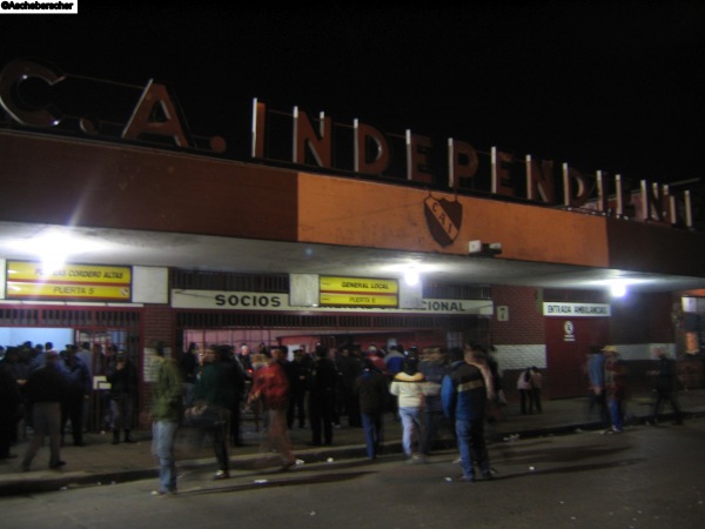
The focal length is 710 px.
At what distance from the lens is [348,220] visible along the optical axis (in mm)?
12484

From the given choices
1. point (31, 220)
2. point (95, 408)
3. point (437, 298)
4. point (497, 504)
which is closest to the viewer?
point (497, 504)

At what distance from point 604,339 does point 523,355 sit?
13.8 feet

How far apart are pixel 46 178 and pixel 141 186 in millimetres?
1325

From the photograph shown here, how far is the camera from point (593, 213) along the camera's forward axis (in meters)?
17.6

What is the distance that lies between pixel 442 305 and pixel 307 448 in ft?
25.2

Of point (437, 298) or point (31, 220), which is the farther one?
point (437, 298)

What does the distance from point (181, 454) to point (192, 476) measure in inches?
61.5

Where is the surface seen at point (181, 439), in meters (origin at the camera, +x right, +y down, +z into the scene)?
(-3.14, 3.21, 12.96)

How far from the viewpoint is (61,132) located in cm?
1047

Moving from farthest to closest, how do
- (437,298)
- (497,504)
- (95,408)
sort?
(437,298) → (95,408) → (497,504)

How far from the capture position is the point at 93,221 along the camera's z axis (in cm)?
1017

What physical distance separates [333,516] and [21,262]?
8505mm

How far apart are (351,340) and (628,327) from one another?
10705 millimetres

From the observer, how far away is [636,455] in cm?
1117

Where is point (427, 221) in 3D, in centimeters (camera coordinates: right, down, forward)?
(143, -82, 1354)

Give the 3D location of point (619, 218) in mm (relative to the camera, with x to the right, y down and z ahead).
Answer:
(6754, -1173, 17828)

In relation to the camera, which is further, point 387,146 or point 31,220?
point 387,146

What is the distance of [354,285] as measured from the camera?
56.2 ft

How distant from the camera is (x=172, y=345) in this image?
14445 millimetres

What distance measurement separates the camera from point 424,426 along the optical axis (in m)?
10.9

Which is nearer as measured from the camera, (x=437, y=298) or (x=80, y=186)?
(x=80, y=186)

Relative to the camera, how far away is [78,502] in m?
8.52
